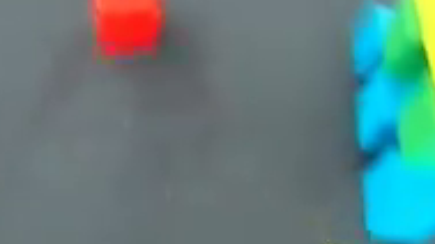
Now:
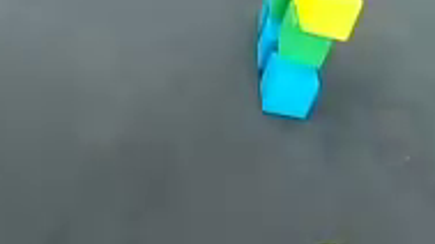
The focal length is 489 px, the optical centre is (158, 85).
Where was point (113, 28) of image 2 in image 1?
[137, 88]
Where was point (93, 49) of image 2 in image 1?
[107, 137]
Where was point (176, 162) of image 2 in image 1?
out of view
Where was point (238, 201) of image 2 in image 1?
out of view
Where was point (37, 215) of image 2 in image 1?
out of view
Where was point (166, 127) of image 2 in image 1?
out of view
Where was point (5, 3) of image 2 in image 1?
out of view
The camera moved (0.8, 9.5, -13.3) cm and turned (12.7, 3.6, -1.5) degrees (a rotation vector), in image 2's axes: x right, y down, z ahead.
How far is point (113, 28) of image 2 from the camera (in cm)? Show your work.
In image 1: (137, 88)
Lens distortion: small
With the camera's turn undone = (137, 88) rotated by (-12.7, -3.6, 1.5) degrees = (103, 198)
Parallax in y = 198 - 28 = 170 px
Pixels from centre = 198 - 85 = 113 px
Depth = (focal length * move down - pixels from centre * move ahead) / parallax = (489 * 9.5 - 113 * (-13.3)) / 170 = (4645.5 - (-1502.9)) / 170 = 6148.4 / 170 = 36.2 cm
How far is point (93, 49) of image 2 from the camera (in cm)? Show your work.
In image 1: (107, 137)
Lens distortion: small
With the camera's turn undone = (107, 137) rotated by (-12.7, -3.6, 1.5) degrees = (69, 250)
Parallax in y = 250 - 49 = 201 px
Pixels from centre = 250 - 85 = 165 px
Depth = (focal length * move down - pixels from centre * move ahead) / parallax = (489 * 9.5 - 165 * (-13.3)) / 201 = (4645.5 - (-2194.5)) / 201 = 6840 / 201 = 34.0 cm
